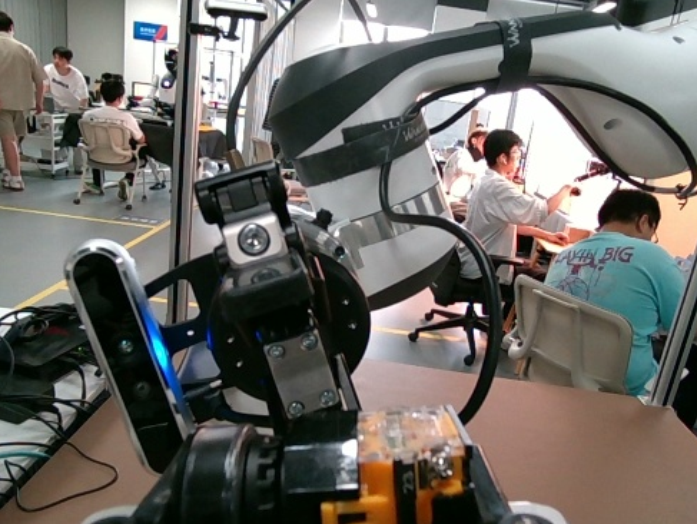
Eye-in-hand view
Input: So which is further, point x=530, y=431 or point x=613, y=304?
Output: point x=613, y=304
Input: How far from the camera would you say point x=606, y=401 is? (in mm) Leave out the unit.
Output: 1280
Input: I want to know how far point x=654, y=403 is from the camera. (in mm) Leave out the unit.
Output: 1308
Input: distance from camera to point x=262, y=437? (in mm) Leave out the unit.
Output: 138
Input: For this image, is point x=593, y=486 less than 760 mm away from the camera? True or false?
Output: false
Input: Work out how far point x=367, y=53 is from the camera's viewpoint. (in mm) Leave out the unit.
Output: 339
